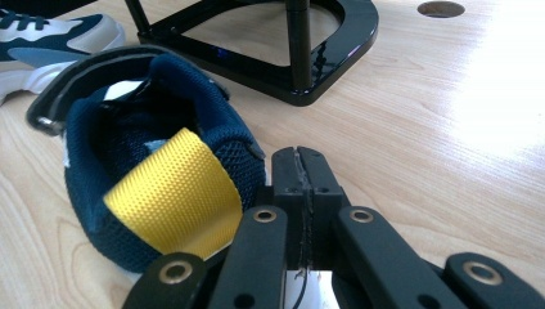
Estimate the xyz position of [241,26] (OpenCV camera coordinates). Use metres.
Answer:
(-0.040, -0.165, 0.361)

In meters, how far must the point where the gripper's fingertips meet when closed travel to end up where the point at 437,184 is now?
0.11

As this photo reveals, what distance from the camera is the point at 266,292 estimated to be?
0.05 meters

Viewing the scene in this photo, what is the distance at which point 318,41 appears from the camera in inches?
12.20

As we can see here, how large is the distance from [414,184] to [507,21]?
0.823 feet

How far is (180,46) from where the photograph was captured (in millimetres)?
318

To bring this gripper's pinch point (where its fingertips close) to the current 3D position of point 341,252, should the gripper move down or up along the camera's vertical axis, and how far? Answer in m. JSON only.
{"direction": "down", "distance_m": 0.019}

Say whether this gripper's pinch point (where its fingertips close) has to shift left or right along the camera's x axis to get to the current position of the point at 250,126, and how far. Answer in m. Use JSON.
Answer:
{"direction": "left", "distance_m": 0.027}

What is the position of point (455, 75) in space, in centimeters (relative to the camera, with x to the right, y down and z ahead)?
(16.0, -6.8, 24.2)

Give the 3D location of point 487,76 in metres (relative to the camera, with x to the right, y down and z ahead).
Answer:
(0.184, -0.066, 0.236)

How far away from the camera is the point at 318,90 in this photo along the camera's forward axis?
23.6cm

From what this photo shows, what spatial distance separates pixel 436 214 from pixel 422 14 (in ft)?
0.89

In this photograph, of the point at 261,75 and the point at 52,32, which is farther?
the point at 52,32

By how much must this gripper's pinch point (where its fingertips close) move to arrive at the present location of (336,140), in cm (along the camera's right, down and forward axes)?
(3.9, -1.6, 9.5)

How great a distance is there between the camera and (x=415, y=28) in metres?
0.30

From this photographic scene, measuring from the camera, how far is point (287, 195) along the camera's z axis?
78mm

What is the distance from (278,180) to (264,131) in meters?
0.14

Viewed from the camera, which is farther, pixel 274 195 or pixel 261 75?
pixel 261 75

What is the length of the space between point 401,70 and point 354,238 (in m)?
0.24

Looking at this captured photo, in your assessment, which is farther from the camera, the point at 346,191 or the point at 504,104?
the point at 504,104

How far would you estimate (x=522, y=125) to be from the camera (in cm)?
19.6

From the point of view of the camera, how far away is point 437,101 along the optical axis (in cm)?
22.3

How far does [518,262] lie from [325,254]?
125 mm

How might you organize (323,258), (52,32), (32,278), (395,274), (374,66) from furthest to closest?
(52,32) > (374,66) > (32,278) > (323,258) > (395,274)

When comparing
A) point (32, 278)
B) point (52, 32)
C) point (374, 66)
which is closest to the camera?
point (32, 278)

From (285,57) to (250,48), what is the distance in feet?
0.17

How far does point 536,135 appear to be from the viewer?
0.19m
